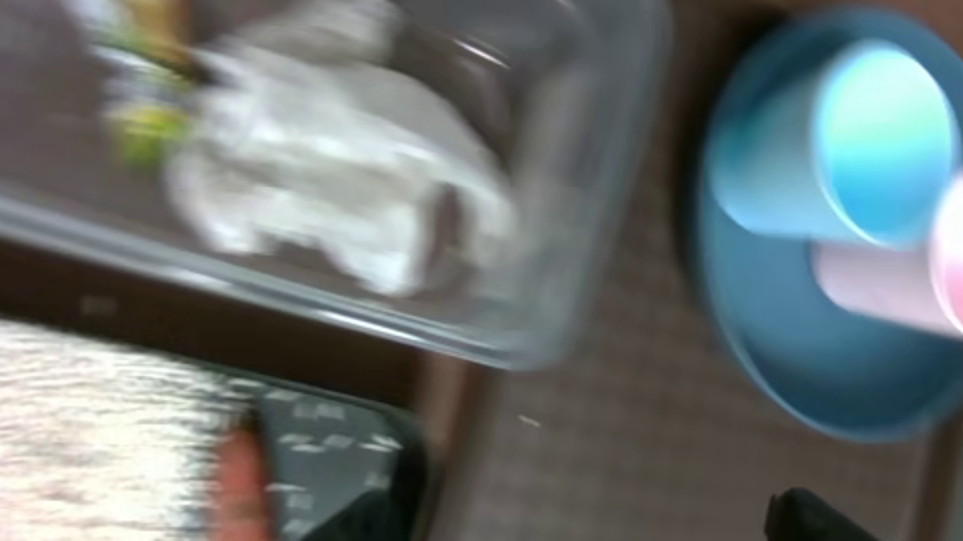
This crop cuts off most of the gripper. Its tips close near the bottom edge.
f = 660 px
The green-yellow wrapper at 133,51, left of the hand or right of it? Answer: Left.
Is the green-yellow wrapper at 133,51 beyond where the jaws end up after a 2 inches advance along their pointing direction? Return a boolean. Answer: True
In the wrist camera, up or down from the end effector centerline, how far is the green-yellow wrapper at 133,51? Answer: Up 2 inches.
